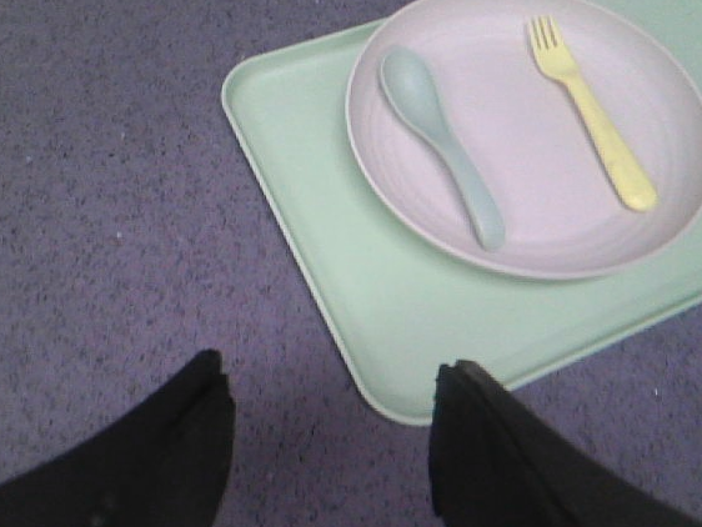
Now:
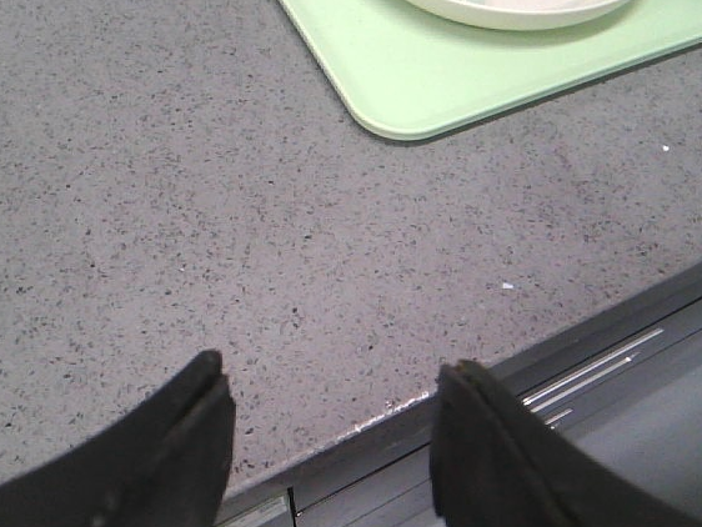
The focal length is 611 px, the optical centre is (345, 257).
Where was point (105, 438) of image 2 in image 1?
on the gripper
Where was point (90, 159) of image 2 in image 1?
hidden
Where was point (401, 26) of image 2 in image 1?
[411, 256]
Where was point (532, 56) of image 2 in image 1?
[551, 299]
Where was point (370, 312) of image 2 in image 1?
out of view
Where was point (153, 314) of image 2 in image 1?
out of view
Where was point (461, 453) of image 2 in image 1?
on the gripper
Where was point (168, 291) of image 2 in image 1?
out of view
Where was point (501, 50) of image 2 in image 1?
[517, 290]
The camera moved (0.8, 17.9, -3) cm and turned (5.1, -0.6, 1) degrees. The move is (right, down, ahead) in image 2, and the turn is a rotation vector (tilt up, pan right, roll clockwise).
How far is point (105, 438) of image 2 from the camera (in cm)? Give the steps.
In image 1: it moves with the camera, so can't triangulate
Depth ≈ 8.3 cm
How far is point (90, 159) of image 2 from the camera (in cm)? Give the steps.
In image 1: hidden, so can't triangulate
Depth ≈ 33.2 cm
